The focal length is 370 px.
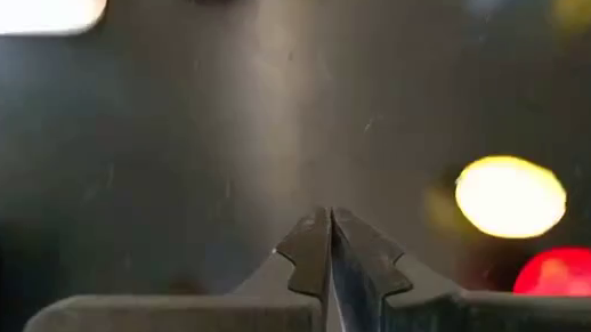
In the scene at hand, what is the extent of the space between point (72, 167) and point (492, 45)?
300 millimetres

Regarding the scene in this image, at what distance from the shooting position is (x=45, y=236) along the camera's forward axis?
0.702 ft

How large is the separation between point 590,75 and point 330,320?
10.80 inches

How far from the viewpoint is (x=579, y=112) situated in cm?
28.0

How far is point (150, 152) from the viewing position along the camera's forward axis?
228 mm

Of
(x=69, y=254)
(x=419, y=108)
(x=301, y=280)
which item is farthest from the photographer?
(x=419, y=108)

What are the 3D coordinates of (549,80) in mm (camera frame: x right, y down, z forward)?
(195, -66, 278)

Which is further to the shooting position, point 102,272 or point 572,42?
point 572,42

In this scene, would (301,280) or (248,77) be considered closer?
(301,280)

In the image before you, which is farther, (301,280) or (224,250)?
(224,250)

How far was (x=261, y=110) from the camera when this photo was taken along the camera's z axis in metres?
0.24

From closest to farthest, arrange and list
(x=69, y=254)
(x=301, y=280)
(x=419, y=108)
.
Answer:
(x=301, y=280) < (x=69, y=254) < (x=419, y=108)

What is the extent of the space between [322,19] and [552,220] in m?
0.20

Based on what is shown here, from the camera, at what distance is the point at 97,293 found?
215 millimetres

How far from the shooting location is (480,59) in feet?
0.89

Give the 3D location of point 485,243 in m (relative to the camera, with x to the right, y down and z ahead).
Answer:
(0.133, 0.054, 0.256)

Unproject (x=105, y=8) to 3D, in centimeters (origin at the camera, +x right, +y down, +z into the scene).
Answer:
(-12.0, -10.0, 23.2)

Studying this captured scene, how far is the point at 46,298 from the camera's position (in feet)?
0.69

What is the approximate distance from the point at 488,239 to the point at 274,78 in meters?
0.19

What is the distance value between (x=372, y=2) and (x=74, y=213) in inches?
9.42

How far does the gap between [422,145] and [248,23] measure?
14.6cm

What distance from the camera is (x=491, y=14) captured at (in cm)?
27.6

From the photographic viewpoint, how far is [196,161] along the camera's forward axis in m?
0.23
